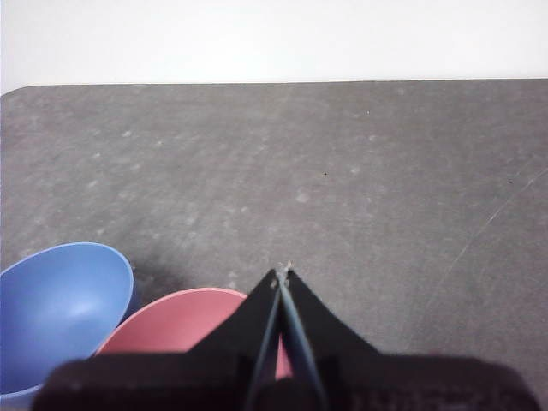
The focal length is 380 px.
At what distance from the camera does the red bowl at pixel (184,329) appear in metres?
Approximately 0.327 m
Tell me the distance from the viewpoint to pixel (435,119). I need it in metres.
Approximately 0.602 m
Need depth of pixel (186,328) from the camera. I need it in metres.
Approximately 0.327 m
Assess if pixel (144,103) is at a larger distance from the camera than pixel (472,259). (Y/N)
Y
